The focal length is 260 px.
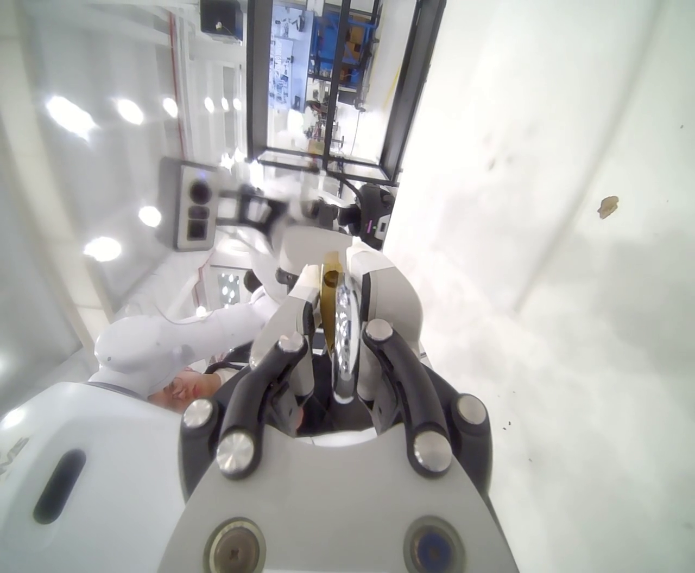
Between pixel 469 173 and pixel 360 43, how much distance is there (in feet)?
13.059

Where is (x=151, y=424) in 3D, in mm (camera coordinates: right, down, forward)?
(-236, 183, 308)

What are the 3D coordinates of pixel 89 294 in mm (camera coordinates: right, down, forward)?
(-3000, 222, 2934)

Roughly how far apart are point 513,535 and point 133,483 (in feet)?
1.189

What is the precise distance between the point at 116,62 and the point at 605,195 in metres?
4.776

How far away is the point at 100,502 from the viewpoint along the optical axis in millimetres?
229

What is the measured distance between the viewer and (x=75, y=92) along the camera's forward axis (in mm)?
2522

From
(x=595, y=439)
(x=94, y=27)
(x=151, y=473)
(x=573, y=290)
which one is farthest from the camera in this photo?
(x=94, y=27)

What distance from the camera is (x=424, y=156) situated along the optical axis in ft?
1.439

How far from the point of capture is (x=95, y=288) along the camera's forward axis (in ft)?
9.680

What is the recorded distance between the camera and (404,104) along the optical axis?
1210 millimetres

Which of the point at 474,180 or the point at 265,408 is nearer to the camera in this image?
the point at 265,408

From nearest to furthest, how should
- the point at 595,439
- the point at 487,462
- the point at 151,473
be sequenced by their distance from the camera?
the point at 487,462, the point at 595,439, the point at 151,473

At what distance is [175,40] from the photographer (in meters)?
3.581

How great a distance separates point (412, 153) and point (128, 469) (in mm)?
623

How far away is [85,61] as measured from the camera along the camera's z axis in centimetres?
253.8

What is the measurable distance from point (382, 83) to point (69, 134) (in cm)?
359.1

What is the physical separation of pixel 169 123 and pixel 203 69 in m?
1.160

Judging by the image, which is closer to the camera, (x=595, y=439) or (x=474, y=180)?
(x=595, y=439)

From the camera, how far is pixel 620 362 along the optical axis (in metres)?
0.138

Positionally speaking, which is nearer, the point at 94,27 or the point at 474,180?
the point at 474,180

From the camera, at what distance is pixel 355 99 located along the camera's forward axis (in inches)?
137.94

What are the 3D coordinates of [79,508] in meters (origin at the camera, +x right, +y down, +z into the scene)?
(-0.255, 0.224, 0.217)
